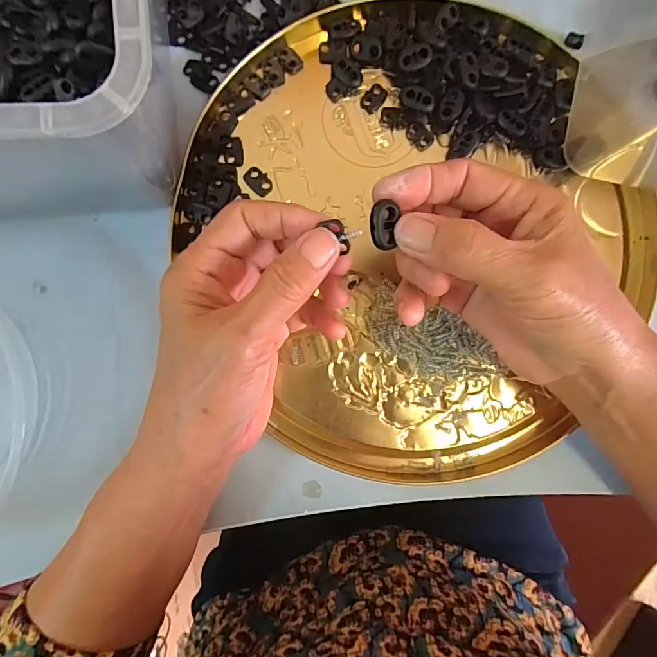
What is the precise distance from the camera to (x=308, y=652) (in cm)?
26.3

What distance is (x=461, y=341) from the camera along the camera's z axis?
0.264 m

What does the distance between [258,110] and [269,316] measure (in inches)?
6.53

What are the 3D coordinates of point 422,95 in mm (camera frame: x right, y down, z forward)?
(58, -145, 260)

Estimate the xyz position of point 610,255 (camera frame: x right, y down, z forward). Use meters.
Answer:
(0.184, -0.048, 0.272)

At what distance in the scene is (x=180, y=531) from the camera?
0.211 metres

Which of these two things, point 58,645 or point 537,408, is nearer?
point 58,645

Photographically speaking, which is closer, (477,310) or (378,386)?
(477,310)

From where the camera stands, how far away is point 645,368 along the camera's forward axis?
0.188m

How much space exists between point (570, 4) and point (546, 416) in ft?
0.889

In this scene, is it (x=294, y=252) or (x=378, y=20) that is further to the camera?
(x=378, y=20)

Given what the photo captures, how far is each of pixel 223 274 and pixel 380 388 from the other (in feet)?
0.416

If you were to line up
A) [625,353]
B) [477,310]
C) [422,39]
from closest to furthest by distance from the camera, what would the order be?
[625,353]
[477,310]
[422,39]

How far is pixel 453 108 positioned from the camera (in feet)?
0.866

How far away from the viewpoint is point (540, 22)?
276mm

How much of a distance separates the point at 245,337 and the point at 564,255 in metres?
0.137

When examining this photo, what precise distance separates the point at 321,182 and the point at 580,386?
0.188 m

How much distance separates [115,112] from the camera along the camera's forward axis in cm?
12.6

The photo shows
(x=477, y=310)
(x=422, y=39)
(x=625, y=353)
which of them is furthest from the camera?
(x=422, y=39)

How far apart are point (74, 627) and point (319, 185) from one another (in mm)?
273

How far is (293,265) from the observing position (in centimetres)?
18.3

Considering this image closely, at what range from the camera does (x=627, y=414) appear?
204 millimetres

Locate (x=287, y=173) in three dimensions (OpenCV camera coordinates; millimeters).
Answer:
(-26, -100, 269)
